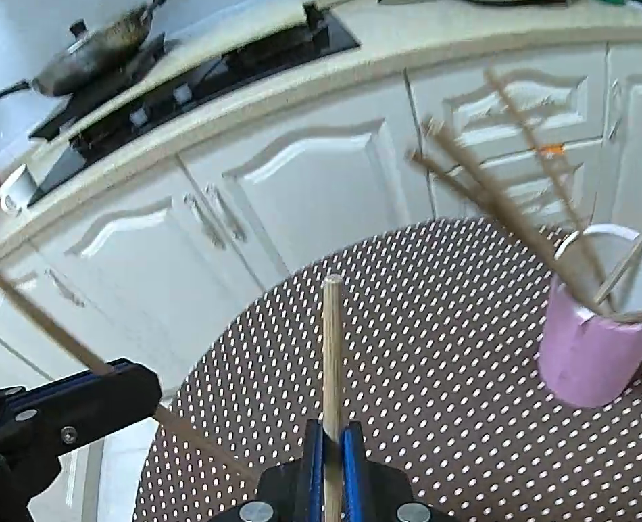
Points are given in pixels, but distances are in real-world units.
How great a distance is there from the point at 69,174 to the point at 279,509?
0.880 m

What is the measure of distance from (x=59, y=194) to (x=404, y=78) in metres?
0.673

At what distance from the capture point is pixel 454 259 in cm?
38.4

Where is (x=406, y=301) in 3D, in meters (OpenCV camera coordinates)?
(0.076, 0.036, 0.368)

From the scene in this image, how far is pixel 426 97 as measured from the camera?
2.120 ft

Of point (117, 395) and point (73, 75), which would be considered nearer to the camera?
point (117, 395)

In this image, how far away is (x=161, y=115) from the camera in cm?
72.5

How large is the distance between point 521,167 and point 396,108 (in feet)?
0.962

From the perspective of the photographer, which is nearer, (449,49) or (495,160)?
(449,49)

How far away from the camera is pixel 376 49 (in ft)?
2.031

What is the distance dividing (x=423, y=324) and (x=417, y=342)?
0.059 ft

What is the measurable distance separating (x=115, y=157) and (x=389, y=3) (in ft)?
2.260

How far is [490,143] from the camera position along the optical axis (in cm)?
71.4

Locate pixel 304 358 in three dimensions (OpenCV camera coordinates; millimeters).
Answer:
(-15, 85, 360)

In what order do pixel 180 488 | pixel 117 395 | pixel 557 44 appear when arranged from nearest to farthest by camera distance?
pixel 117 395 → pixel 180 488 → pixel 557 44

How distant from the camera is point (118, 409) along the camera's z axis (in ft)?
0.370

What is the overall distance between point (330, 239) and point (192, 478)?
1.967ft

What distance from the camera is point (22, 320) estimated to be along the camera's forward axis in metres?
0.899

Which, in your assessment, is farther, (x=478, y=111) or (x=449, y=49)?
(x=478, y=111)

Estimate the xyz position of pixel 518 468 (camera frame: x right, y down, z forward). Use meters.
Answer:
(0.137, 0.138, 0.237)

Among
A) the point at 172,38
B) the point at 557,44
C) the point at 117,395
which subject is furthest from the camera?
the point at 172,38

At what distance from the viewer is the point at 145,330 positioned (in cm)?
98.7

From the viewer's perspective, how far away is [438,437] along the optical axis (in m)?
0.274
